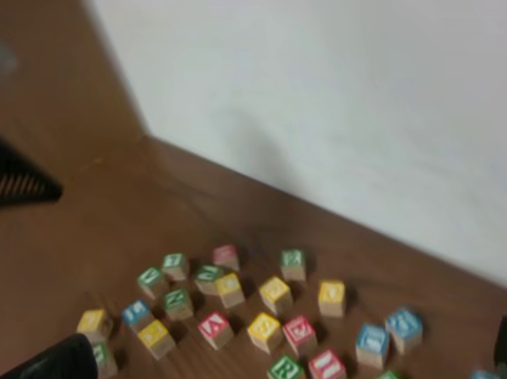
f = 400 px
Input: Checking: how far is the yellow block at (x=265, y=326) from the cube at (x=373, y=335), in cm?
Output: 12.8 cm
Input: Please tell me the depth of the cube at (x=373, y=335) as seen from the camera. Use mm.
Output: 440 mm
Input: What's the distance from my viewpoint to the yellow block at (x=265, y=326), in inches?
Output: 18.8 in
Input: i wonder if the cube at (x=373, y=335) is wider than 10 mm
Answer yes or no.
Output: yes
